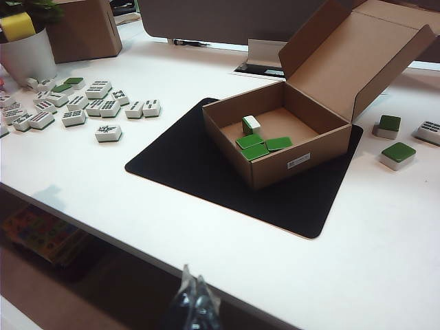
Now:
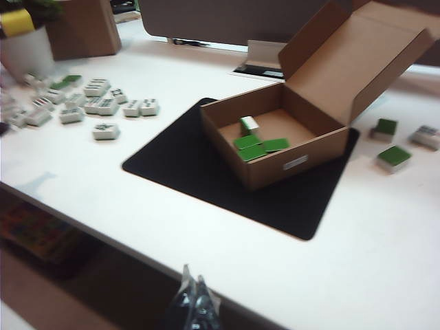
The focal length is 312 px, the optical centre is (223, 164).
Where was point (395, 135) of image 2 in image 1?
[399, 131]
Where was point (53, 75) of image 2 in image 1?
[55, 78]
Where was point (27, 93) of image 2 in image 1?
[30, 96]
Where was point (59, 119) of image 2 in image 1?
[62, 122]
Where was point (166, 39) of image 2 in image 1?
[166, 40]
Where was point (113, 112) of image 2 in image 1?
[115, 114]
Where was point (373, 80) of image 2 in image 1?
[376, 77]
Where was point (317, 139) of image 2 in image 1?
[320, 137]
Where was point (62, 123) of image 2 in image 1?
[65, 126]
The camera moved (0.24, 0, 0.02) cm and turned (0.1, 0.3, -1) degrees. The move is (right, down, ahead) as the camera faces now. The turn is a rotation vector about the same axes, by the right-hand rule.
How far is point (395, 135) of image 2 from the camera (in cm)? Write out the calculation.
Same point in image 1: (399, 131)
Lens distortion: small
Corrected for the turn = (399, 131) rotated by (-0.1, -0.3, 1) degrees = (397, 135)
Shift in x = 397 - 395 = 2 px, too small to triangulate
Depth ≈ 58.6 cm
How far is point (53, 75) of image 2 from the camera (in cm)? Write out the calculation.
Same point in image 1: (55, 78)
Lens distortion: small
Corrected for the turn = (55, 78) rotated by (-0.1, -0.3, 1) degrees = (54, 75)
Shift in x = 54 - 53 = 1 px, too small to triangulate
Depth ≈ 94.6 cm
